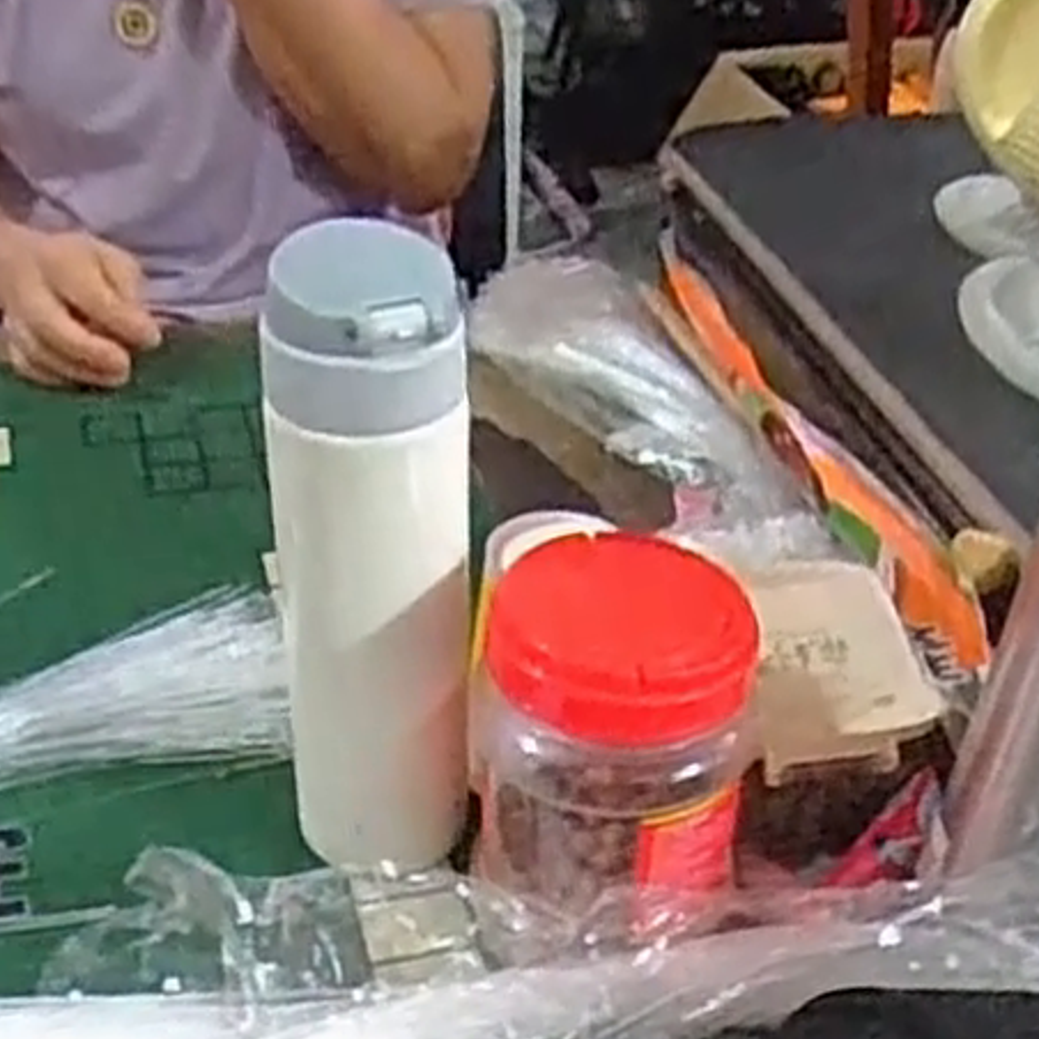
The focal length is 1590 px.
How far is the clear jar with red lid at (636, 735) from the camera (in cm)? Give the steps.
Opposite edges: (617, 529), (617, 941)
Physical span: about 13.4 cm
Span in the image = 941 - 529 = 412 px
Distance = focal length * physical span / span in the image = 1590 * 13.4 / 412 = 51.7 cm
